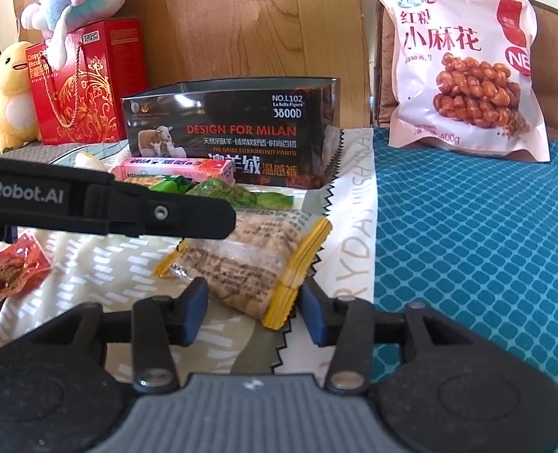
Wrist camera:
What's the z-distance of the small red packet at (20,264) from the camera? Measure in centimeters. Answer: 18.0 centimeters
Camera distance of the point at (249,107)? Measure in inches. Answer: 9.8 inches
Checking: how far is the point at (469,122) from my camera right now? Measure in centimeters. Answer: 29.8 centimeters
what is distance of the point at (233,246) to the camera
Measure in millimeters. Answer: 151 millimeters
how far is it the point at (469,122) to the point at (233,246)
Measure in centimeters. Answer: 29.8 centimeters
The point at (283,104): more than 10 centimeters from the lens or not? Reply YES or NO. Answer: YES
